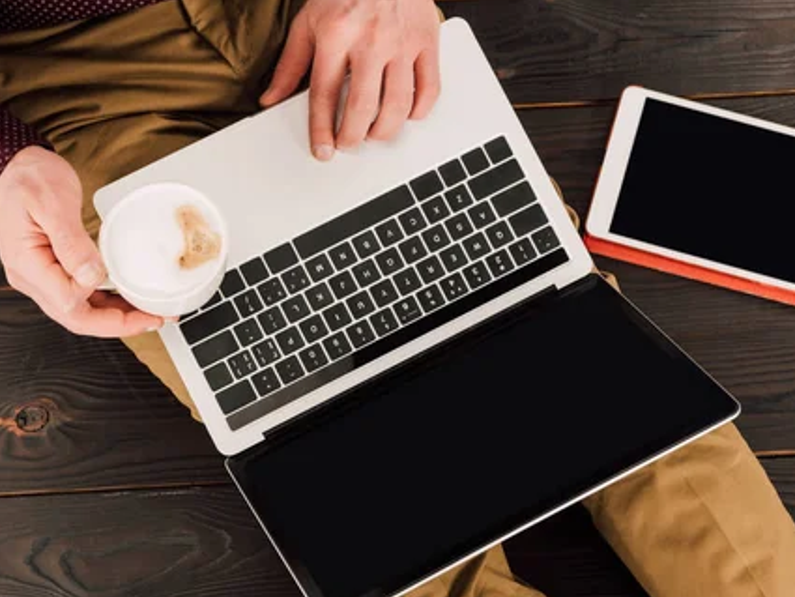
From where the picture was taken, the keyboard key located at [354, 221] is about 0.905 m away.
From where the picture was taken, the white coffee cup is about 0.820 m away.
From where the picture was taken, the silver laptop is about 0.909 m away.
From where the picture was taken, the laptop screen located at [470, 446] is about 0.908 m away.
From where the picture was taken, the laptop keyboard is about 0.907 m away.
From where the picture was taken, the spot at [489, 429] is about 0.909 m away.
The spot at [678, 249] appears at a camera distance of 1.107 m.
